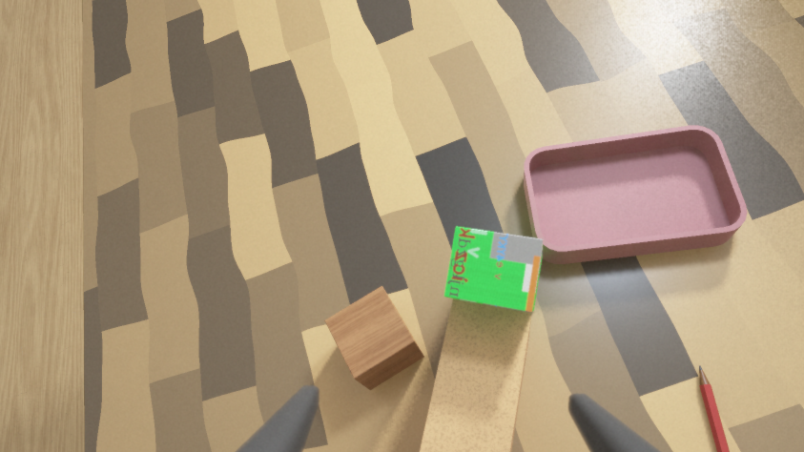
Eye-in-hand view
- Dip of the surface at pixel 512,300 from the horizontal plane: 18°
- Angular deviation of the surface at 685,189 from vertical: 90°
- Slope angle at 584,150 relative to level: 90°
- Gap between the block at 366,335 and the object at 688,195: 11.6 cm
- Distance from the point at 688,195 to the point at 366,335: 26.7 cm
